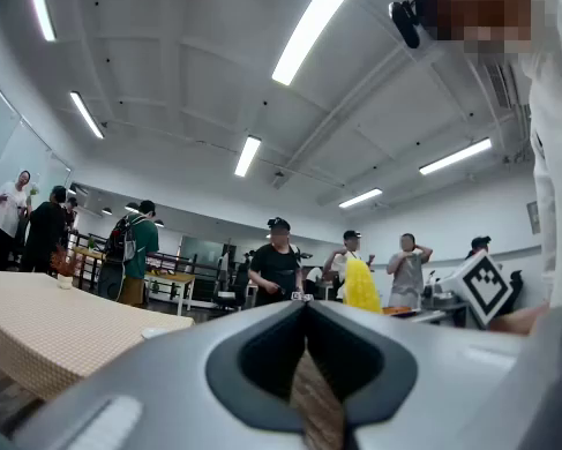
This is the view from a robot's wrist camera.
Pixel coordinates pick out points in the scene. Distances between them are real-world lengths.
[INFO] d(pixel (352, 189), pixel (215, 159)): 362 cm
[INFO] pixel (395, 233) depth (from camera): 398 cm
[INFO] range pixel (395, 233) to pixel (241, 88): 469 cm
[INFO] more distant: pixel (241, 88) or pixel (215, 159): pixel (215, 159)
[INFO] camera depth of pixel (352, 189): 402 cm
